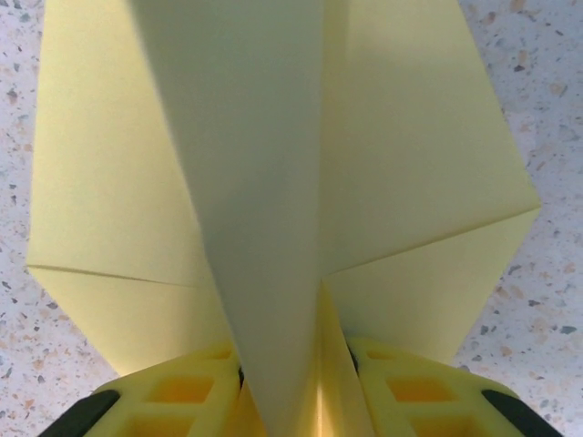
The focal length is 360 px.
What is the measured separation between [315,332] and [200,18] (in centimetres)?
7.4

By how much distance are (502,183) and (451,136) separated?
0.057 feet

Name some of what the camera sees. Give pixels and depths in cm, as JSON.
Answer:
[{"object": "paper plane", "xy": [410, 155], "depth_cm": 8.4}]

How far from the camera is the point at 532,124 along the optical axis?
85 millimetres

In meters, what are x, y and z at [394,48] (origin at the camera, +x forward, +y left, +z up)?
(0.081, -0.023, 0.040)

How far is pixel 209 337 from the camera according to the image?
0.091m

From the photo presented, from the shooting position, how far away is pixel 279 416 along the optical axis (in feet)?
0.244

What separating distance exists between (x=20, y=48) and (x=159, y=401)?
0.090 meters

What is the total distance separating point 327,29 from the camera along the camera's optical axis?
0.260ft

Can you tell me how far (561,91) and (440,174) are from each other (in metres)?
0.035

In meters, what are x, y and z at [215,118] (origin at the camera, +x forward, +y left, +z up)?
(0.077, 0.017, 0.022)

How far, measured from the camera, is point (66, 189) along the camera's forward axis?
0.287 ft

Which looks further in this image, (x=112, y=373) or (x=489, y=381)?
(x=112, y=373)

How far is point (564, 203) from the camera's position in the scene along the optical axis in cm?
8.7

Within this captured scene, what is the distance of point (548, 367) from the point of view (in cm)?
9.3

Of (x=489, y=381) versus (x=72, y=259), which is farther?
(x=72, y=259)

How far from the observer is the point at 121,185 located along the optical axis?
0.285ft
